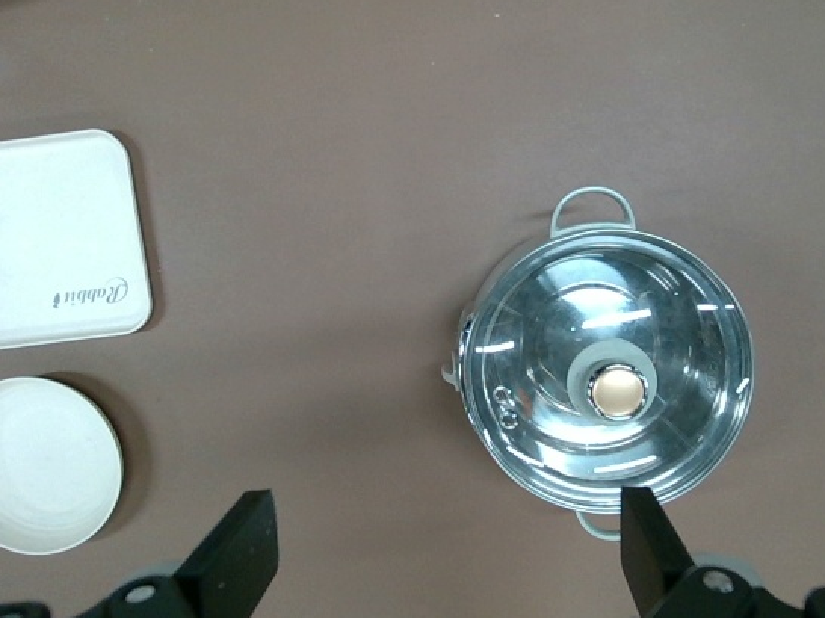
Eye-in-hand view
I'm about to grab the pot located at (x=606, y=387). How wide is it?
0.248 meters.

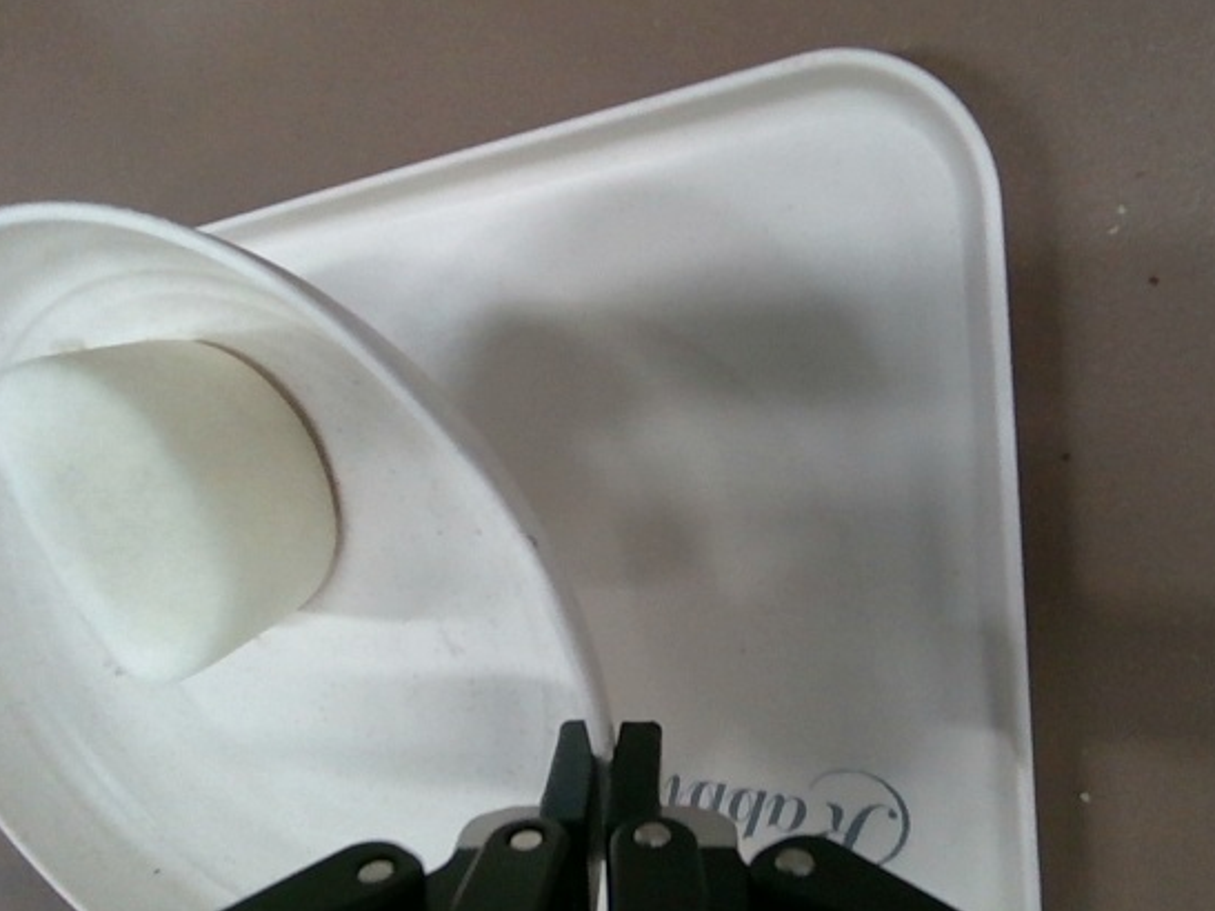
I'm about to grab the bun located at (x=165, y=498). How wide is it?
0.052 meters.

